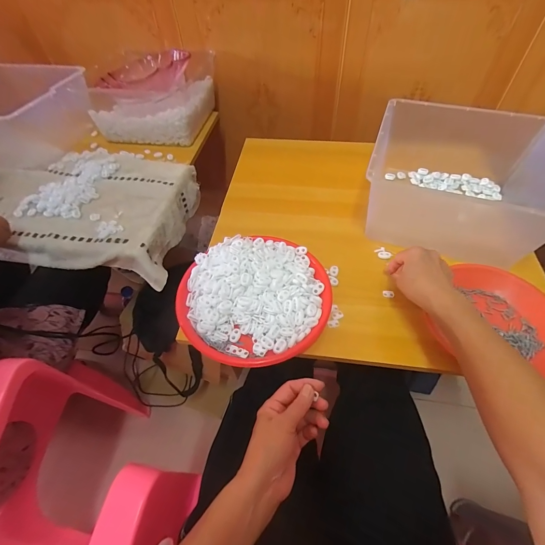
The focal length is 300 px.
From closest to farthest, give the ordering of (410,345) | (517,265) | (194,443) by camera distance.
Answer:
(410,345)
(517,265)
(194,443)

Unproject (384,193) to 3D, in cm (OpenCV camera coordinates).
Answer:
(23.4, -16.6, 63.0)

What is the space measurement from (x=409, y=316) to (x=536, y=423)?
0.227 m

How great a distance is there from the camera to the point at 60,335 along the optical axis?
579 mm

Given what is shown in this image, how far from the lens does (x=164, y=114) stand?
725 mm

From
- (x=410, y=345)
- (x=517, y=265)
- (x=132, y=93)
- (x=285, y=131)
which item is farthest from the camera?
(x=285, y=131)

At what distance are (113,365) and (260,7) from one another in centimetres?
105.2

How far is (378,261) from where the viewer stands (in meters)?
0.548

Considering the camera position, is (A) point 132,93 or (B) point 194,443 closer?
(A) point 132,93

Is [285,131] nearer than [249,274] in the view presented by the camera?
No

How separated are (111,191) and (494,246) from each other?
0.790m

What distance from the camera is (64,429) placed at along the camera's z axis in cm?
79.6

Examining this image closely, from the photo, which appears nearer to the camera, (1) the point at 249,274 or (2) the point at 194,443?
(1) the point at 249,274

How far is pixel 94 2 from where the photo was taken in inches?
32.18

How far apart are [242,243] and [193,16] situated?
0.636 metres

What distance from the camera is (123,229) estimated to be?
595 millimetres

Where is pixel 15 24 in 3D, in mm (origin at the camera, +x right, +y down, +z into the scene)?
(-673, -649, 787)

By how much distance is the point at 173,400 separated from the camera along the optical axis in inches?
33.69

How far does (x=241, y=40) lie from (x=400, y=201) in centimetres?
59.2

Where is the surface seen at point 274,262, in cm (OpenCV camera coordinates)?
(0.3, -1.6, 50.0)

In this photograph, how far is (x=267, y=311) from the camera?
0.461 metres

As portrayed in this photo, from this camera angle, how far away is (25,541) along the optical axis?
0.509m

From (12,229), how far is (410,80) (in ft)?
3.274
